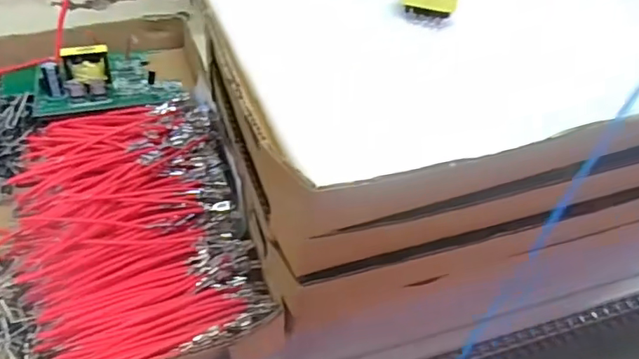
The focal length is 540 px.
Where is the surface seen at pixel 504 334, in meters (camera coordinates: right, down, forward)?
(0.118, 0.101, 0.352)

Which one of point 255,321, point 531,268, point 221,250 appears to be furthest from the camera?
point 531,268

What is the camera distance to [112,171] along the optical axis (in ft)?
1.15

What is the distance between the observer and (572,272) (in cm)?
37.1

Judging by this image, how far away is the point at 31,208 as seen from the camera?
0.35 m

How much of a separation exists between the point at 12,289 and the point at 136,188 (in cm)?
9.9

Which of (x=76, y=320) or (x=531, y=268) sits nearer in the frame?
(x=76, y=320)

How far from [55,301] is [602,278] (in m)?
0.35

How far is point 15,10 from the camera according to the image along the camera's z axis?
532 mm

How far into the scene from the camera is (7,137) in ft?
1.28

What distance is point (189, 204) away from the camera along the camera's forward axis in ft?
1.13

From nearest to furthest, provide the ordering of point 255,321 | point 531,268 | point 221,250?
point 255,321, point 221,250, point 531,268

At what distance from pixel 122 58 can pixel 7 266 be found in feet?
0.69

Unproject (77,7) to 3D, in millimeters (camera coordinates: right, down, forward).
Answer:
(-243, -171, 533)

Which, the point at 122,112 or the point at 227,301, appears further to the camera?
the point at 122,112

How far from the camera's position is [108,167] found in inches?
13.82

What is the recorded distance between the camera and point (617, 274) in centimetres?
37.6

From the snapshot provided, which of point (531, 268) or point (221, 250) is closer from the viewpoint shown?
point (221, 250)

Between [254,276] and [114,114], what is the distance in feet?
0.58

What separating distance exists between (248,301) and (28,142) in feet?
0.70

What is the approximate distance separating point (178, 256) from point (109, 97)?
0.526 feet

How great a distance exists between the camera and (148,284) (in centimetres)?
31.4

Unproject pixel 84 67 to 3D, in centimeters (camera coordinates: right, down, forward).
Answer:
(-18.0, -8.5, 40.5)
